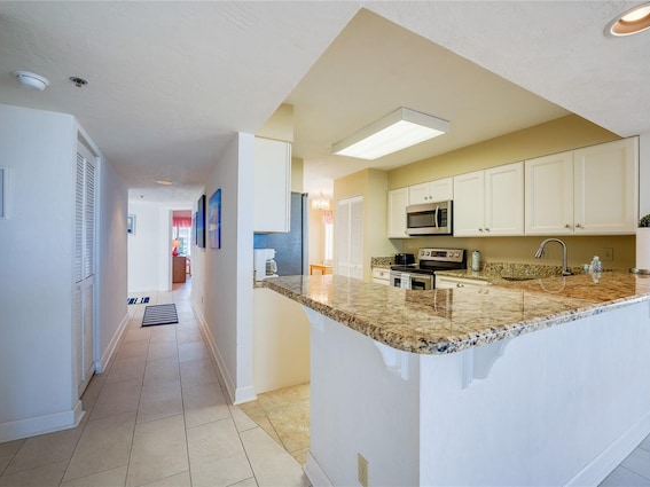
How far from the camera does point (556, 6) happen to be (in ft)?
3.45

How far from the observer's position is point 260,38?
125 cm

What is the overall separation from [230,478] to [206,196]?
3499 millimetres

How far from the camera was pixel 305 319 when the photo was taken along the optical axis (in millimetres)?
2828

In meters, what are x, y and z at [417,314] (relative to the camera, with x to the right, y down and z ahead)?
(0.27, 0.20, 0.89)

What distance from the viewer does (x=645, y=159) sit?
2.29m

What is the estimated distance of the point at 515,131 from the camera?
10.5ft

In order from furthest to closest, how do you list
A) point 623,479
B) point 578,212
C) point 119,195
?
point 119,195
point 578,212
point 623,479

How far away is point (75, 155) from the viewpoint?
217 centimetres

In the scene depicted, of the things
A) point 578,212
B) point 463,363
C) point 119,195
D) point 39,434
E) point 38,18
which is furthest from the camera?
point 119,195

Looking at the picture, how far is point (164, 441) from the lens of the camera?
1.98 metres

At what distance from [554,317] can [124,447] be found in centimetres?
239

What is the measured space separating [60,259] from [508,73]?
9.34 feet

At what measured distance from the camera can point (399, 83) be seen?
2.24 meters

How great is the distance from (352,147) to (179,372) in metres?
2.80

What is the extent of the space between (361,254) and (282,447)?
10.7ft

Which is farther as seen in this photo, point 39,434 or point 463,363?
point 39,434

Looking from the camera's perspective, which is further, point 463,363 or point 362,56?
point 362,56

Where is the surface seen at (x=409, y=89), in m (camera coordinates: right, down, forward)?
(0.64, -1.16, 2.34)

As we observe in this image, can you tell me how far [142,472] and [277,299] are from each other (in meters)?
1.37

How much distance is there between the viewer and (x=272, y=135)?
8.53 feet

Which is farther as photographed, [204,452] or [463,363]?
[204,452]

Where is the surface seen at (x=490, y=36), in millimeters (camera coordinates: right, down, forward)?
(640, -804, 1200)
